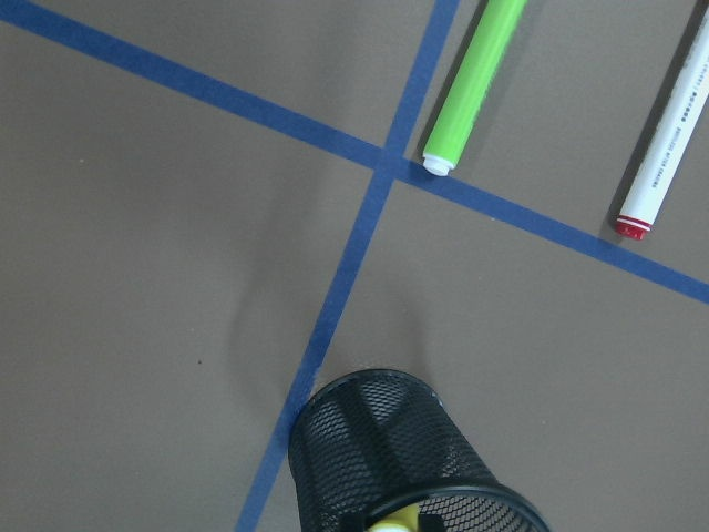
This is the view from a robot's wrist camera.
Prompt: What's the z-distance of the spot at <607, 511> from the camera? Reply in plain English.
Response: I'd estimate 30.4 cm.

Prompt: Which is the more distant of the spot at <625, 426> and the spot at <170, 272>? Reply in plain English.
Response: It's the spot at <625, 426>.

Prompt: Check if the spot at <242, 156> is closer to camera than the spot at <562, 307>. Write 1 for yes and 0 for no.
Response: 1

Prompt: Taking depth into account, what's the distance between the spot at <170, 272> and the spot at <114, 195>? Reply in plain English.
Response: Just about 3.8 cm.

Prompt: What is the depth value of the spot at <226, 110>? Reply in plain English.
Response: It's roughly 21.0 cm from the lens.

